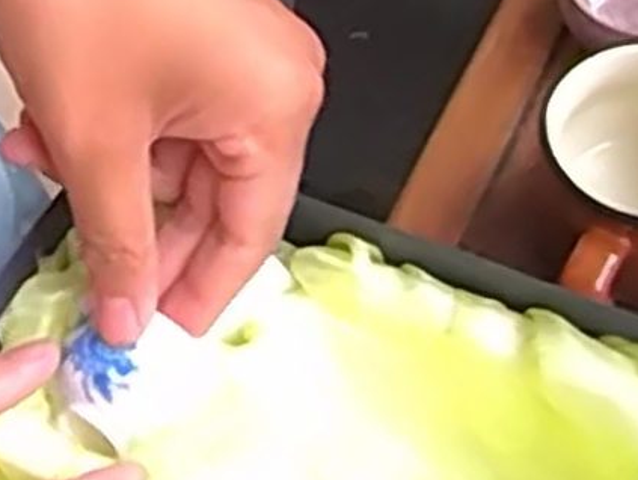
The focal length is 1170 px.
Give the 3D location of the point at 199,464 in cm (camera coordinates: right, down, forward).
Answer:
(-3.0, 5.7, 31.1)

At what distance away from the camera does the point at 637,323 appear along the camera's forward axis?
0.30m

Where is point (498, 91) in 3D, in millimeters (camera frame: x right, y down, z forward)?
(68, -57, 441)

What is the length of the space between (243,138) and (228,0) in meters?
0.03

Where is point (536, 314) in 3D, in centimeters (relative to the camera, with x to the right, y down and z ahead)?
(5.9, 2.0, 31.8)

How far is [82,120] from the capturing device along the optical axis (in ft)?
0.93

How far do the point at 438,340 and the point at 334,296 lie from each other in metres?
0.03

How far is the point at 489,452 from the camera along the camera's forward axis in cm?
35.6

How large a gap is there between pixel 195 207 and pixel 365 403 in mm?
87

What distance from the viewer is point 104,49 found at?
0.28 meters

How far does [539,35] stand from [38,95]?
22.5 cm

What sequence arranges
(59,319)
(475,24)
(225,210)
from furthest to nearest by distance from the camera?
(475,24)
(59,319)
(225,210)

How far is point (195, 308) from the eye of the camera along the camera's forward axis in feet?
1.04

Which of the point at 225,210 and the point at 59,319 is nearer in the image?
the point at 225,210

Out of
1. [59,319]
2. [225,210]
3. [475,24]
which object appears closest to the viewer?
[225,210]

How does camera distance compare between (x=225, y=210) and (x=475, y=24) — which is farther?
(x=475, y=24)

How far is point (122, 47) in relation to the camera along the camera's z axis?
27.6 cm

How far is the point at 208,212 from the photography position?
0.32 meters

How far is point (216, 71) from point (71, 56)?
0.03 metres

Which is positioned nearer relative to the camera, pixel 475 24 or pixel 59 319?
pixel 59 319

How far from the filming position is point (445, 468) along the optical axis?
1.196ft

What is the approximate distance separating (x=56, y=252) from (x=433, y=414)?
0.12 meters

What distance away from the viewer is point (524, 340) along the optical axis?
0.32m
